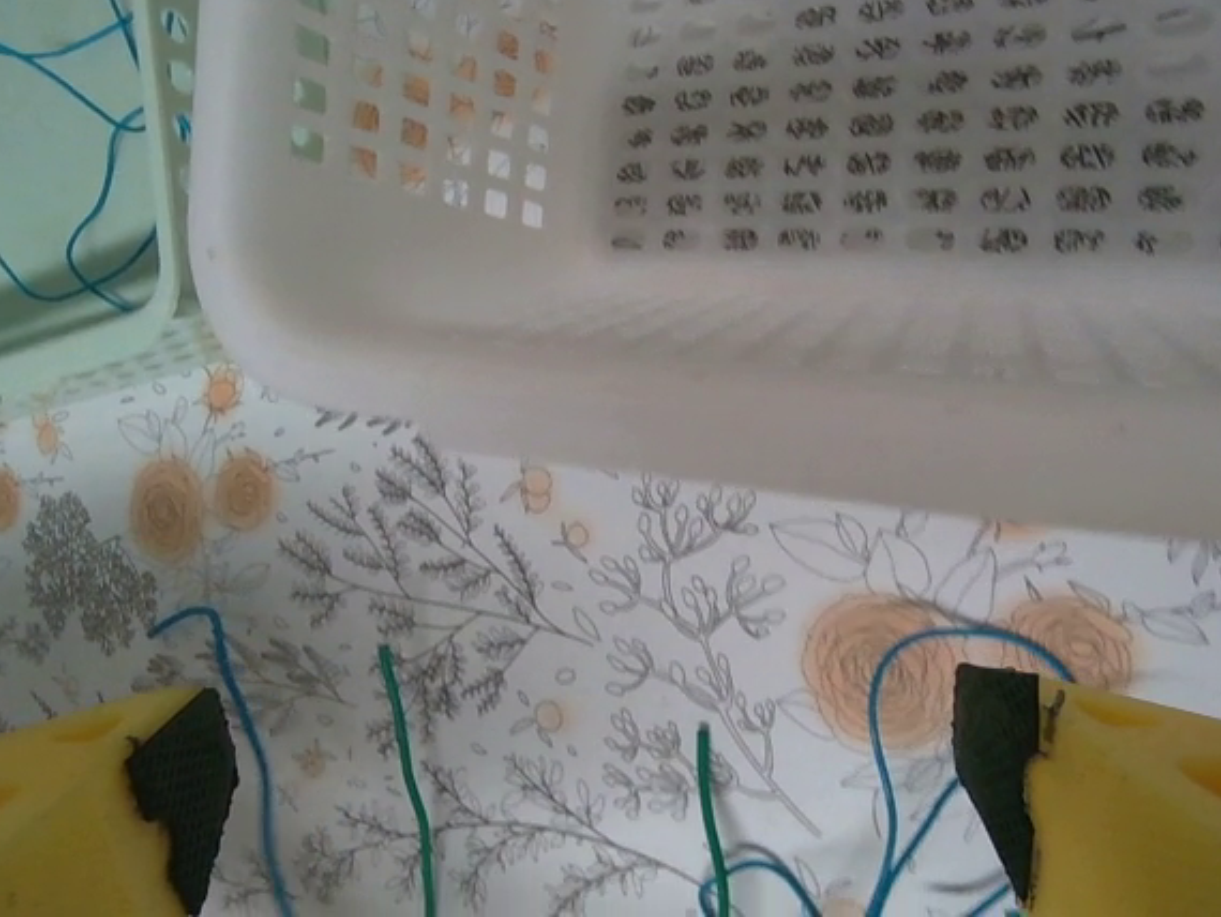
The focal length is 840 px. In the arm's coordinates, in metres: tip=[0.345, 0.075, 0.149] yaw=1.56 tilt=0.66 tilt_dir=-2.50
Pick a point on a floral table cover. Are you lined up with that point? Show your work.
Floral table cover: pixel (570, 615)
Spot straight below the gripper: (819, 569)
Gap right in the picture ≈ -0.073 m
Gap up in the picture ≈ -0.017 m
Picture right, in the arm's axes = (cos(yaw), sin(yaw)) = (cos(1.56), sin(1.56)) = (0.011, 1.000)
Picture up, in the arm's axes = (-sin(yaw), cos(yaw)) = (-1.000, 0.011)
Move = gap right · picture right + gap up · picture up = -0.073 · (0.011, 1.000) + (-0.017) · (-1.000, 0.011) = (0.016, -0.073) m
Goal = tip + move = (0.345, 0.075) + (0.016, -0.073) = (0.361, 0.002) m
Length of the move = √(0.016² + (-0.073)²) = 0.075 m
Lined up (within 0.02 m)? 0.075 ≥ 0.02, so no
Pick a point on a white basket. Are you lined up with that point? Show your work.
White basket: pixel (917, 155)
Spot straight below the gripper: (819, 569)
Gap right in the picture ≈ 0.029 m
Gap up in the picture ≈ 0.101 m
Picture right, in the arm's axes = (cos(yaw), sin(yaw)) = (cos(1.56), sin(1.56)) = (0.011, 1.000)
Picture up, in the arm's axes = (-sin(yaw), cos(yaw)) = (-1.000, 0.011)
Move = gap right · picture right + gap up · picture up = 0.029 · (0.011, 1.000) + 0.101 · (-1.000, 0.011) = (-0.101, 0.030) m
Goal = tip + move = (0.345, 0.075) + (-0.101, 0.030) = (0.244, 0.105) m
Length of the move = √((-0.101)² + 0.030²) = 0.105 m
Lined up (within 0.02 m)? 0.105 ≥ 0.02, so no
